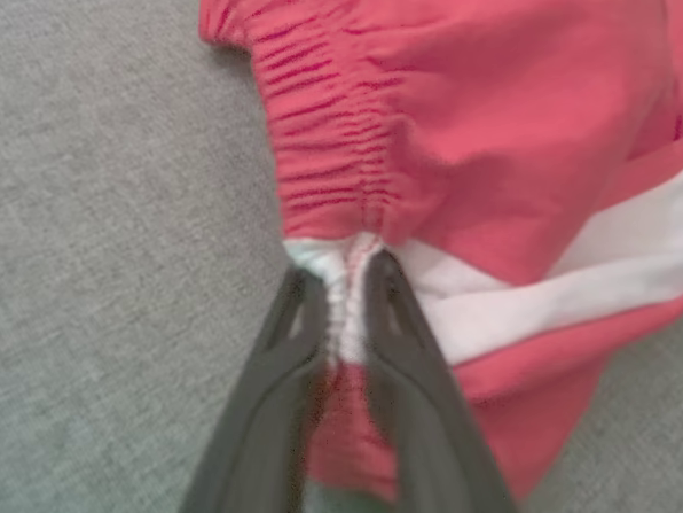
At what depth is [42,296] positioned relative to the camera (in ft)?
0.354

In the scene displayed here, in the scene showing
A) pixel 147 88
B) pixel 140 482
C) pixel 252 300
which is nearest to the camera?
pixel 140 482

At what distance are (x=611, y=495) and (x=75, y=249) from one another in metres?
0.120

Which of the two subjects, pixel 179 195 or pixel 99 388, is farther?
pixel 179 195

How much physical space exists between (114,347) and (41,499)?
27 mm

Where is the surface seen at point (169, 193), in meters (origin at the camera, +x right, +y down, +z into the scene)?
(-0.039, -0.014, 0.127)

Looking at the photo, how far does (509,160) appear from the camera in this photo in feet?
0.351

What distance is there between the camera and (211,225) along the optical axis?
125 mm

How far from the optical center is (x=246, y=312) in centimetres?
11.5

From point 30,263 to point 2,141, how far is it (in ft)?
0.115

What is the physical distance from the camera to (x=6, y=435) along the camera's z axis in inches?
3.69

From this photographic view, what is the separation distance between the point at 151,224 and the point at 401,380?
72mm

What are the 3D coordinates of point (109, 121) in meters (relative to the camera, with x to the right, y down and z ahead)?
(-0.057, -0.033, 0.136)

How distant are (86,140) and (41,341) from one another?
5.1cm

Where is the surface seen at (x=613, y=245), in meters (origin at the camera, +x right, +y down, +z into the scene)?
(0.060, -0.003, 0.124)

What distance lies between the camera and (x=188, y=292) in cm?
11.5

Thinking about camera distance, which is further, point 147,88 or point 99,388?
point 147,88

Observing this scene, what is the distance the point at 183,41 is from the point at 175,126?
0.119ft

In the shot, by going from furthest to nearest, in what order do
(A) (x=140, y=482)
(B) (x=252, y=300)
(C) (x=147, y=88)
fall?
(C) (x=147, y=88) → (B) (x=252, y=300) → (A) (x=140, y=482)

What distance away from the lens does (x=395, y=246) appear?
0.106m

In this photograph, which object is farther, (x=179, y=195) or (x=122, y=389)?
(x=179, y=195)

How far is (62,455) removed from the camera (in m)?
0.094

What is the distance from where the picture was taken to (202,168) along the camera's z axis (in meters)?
0.134
